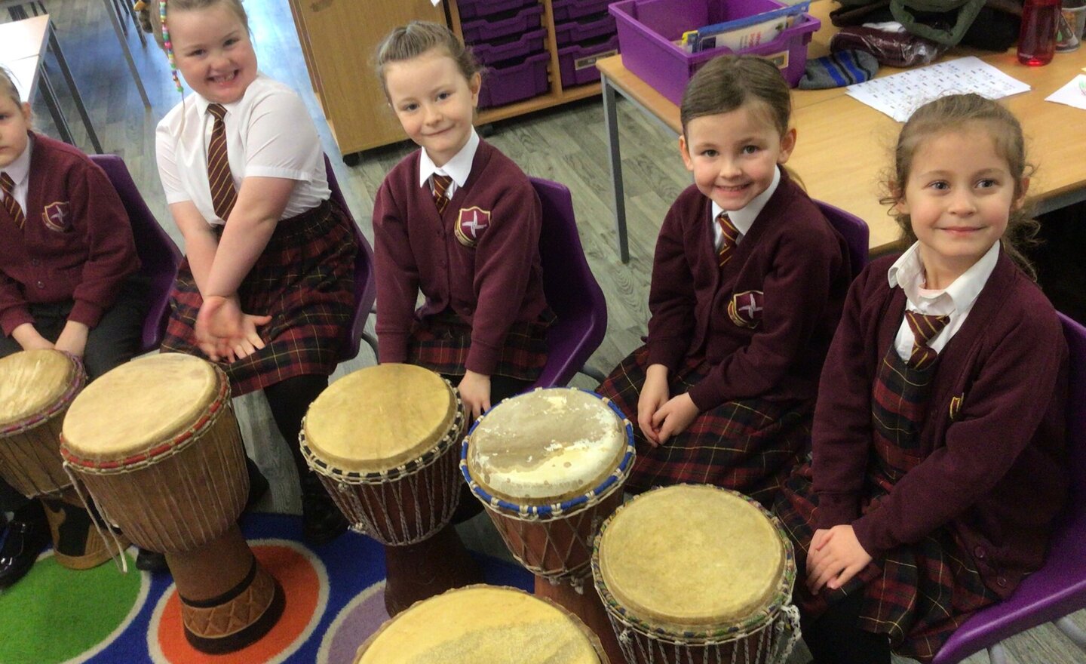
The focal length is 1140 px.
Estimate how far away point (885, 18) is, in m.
2.361
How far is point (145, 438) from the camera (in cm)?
182.0
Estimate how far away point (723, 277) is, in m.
1.844
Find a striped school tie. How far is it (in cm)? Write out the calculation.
Location: (219, 167)
Edge pixels: (215, 103), (224, 221)
Size in the image = √((224 - 215)² + (221 - 103)²) = 118 px
True size ≈ 22.0 cm
Depth = focal length · true size / size in the image = 1140 · 22.0 / 118 = 212.5 cm
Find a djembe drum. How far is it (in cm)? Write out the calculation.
Location: (176, 488)
Edge pixels: (122, 364), (248, 644)
Size in the image = √((248 - 122)² + (644 - 364)²) = 307 px
True size ≈ 52.0 cm
Depth = focal length · true size / size in the image = 1140 · 52.0 / 307 = 193.1 cm
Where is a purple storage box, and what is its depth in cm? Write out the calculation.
Location: (510, 48)
Edge pixels: (475, 56), (545, 39)
Size in the image = √((545 - 475)² + (56 - 39)²) = 72 px
True size ≈ 23.4 cm
Depth = focal length · true size / size in the image = 1140 · 23.4 / 72 = 370.5 cm
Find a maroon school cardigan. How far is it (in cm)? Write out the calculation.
Location: (964, 446)
Edge pixels: (895, 256), (996, 592)
Size in the image = √((996 - 895)² + (592 - 256)²) = 351 px
True size ≈ 47.6 cm
Depth = focal length · true size / size in the image = 1140 · 47.6 / 351 = 154.6 cm
